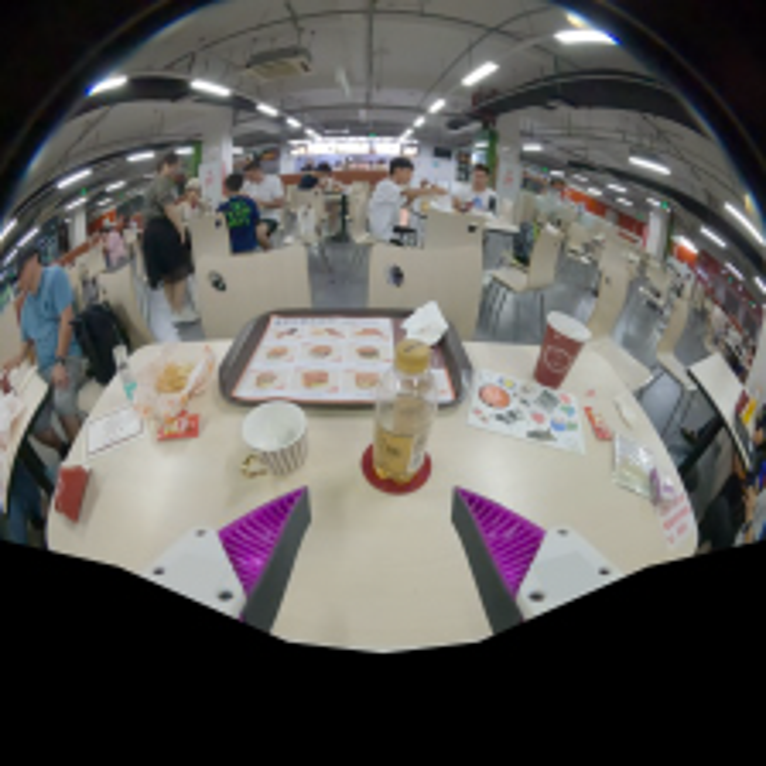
Depth to the bottle @ [405, 412], please. [m] Reply in plain English.
Answer:
The depth is 0.260 m.
Depth to the red coaster @ [425, 473], please. [m] Reply in plain English.
Answer:
The depth is 0.363 m.
Depth to the tray @ [449, 353], please. [m] Reply in plain English.
Answer:
The depth is 0.534 m.
Depth to the white cup @ [278, 432], please. [m] Reply in plain English.
Answer:
The depth is 0.373 m.
Depth to the red cup @ [565, 340], please. [m] Reply in plain English.
Answer:
The depth is 0.437 m.
What does the bottle @ [405, 412] measure across? [m] Reply in plain English.
Answer:
Approximately 0.049 m.
